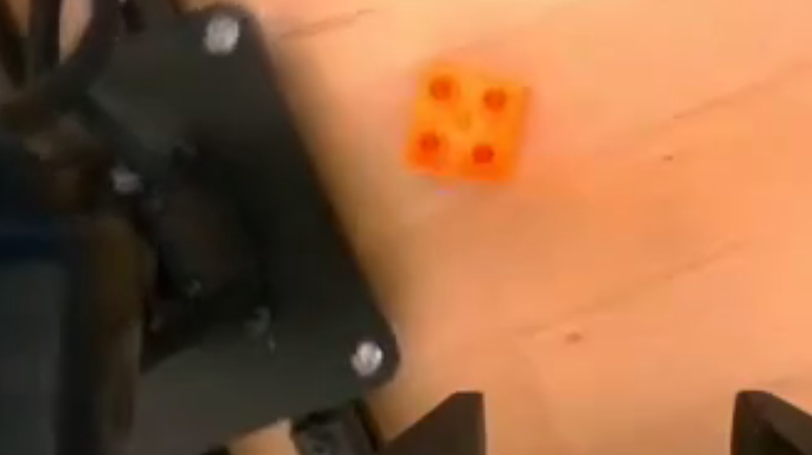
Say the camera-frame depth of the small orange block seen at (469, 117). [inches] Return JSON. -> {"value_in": 9.9}
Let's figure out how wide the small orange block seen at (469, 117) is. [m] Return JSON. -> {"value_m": 0.037}
